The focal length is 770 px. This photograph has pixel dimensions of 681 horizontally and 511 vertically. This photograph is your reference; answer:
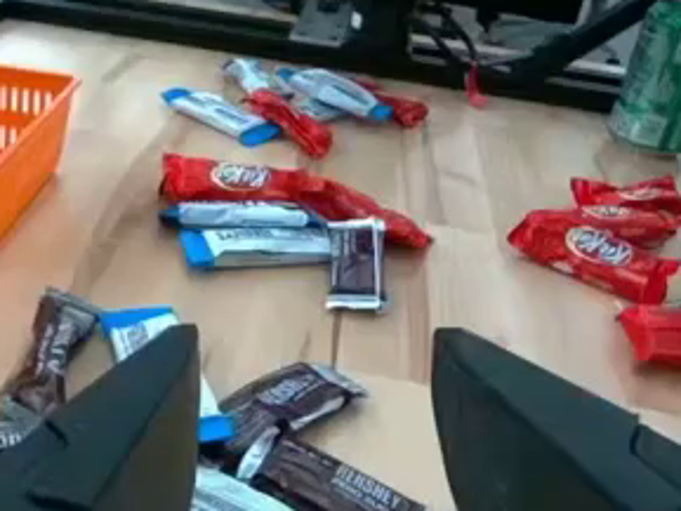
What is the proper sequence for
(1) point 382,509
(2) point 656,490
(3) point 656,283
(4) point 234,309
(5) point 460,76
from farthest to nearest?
(5) point 460,76, (3) point 656,283, (4) point 234,309, (1) point 382,509, (2) point 656,490

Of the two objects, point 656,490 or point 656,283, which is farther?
point 656,283

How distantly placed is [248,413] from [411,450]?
67 millimetres

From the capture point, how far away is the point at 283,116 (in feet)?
1.84

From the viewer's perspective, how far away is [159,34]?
72.1 cm

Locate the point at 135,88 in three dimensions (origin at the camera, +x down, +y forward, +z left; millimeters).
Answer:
(-136, 602, 167)

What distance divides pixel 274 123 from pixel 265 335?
0.25m

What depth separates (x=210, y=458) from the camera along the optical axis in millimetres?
280

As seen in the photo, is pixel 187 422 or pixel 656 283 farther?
pixel 656 283

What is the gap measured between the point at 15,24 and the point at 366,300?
0.51 metres

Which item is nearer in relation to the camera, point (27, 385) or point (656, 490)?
point (656, 490)

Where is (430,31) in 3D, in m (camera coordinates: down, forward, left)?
(-0.216, 0.744, -0.084)

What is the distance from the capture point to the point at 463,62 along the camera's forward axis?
718 mm

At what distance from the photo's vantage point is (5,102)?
445 mm

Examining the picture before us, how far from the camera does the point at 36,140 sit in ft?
1.28

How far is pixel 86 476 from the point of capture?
62mm

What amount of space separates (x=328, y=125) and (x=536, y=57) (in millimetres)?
243

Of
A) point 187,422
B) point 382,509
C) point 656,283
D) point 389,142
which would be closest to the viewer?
point 187,422

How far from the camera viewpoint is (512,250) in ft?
1.55

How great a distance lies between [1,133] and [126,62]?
0.732 feet

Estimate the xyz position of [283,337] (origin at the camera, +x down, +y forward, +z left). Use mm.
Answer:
(38, 359, 27)

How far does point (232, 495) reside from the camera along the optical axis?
0.26 metres
